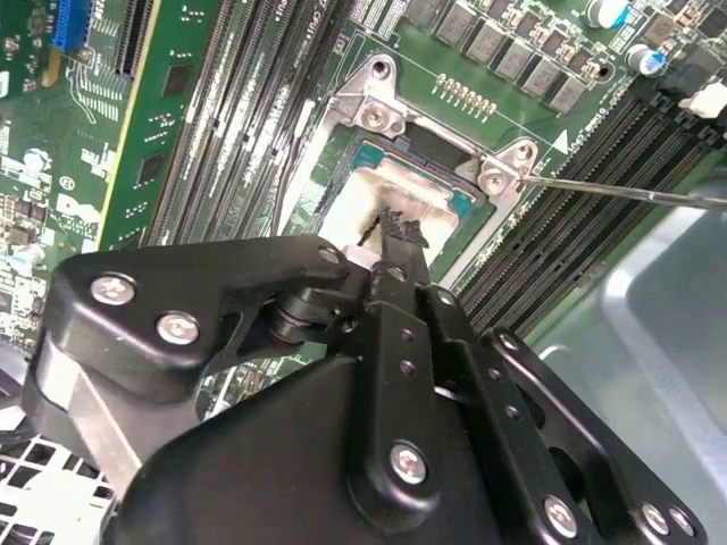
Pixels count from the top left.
Pick the farther one: the point at <52, 392> or the thin locking lever at <636, 195>. Answer: thin locking lever at <636, 195>
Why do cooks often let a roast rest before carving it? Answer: Resting helps the meat hold on to its juices, so less runs out when it is cut.
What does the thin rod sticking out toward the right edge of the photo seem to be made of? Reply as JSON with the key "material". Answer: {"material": "metal"}
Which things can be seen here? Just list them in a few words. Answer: Robot gripper, circuit board, processor, memory slots, screws
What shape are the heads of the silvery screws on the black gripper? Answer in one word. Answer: Round
